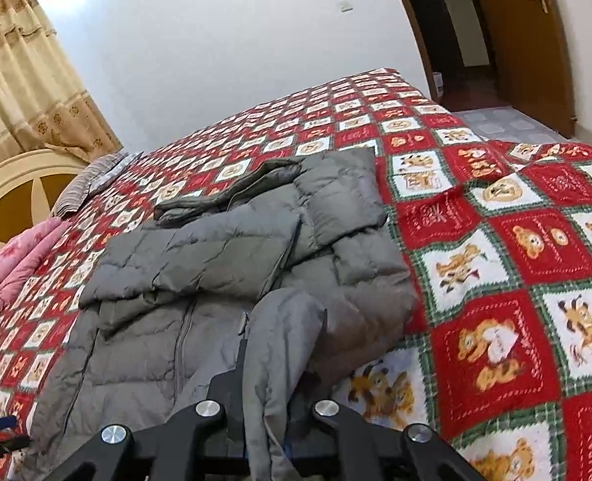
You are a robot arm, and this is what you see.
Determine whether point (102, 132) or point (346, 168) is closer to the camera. point (346, 168)
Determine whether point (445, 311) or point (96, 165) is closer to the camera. point (445, 311)
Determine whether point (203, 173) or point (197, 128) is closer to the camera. point (203, 173)
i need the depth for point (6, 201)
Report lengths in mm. 1090 mm
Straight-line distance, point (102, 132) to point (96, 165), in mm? 558 mm
